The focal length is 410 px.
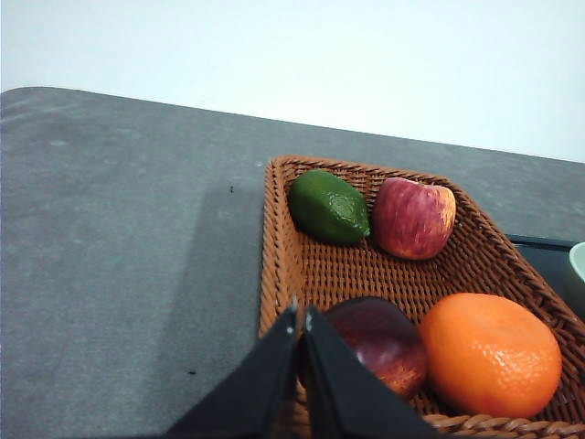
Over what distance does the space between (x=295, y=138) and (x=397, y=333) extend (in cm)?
48.2

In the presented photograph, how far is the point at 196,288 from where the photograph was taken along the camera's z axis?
31.8 centimetres

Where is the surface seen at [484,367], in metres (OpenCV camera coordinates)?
(0.093, 0.076, 0.214)

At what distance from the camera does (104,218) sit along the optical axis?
37.7 centimetres

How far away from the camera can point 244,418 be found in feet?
0.236

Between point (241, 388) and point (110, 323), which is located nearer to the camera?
point (241, 388)

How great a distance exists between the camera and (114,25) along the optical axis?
621mm

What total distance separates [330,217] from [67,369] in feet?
0.707

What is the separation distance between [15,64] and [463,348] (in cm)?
74.0

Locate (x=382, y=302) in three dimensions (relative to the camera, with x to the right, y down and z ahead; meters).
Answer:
(0.044, 0.047, 0.234)

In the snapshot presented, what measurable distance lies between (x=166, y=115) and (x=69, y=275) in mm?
394

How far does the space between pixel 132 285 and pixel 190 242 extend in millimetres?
70

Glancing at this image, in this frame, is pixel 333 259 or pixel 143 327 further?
pixel 333 259

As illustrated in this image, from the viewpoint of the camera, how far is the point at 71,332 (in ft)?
0.863

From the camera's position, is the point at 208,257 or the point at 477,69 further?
the point at 477,69

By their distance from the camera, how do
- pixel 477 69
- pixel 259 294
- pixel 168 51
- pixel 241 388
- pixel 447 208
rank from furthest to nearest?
pixel 477 69, pixel 168 51, pixel 447 208, pixel 259 294, pixel 241 388

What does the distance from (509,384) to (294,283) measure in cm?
13.9

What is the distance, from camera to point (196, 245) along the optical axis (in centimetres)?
36.5

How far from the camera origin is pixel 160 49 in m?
0.644

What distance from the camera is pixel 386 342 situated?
208mm

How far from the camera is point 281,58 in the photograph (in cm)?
66.4

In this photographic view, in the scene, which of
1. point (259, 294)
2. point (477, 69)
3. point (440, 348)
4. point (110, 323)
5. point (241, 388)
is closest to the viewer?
point (241, 388)

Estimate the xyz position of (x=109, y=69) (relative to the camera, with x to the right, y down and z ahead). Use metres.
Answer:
(-0.305, -0.234, 0.653)
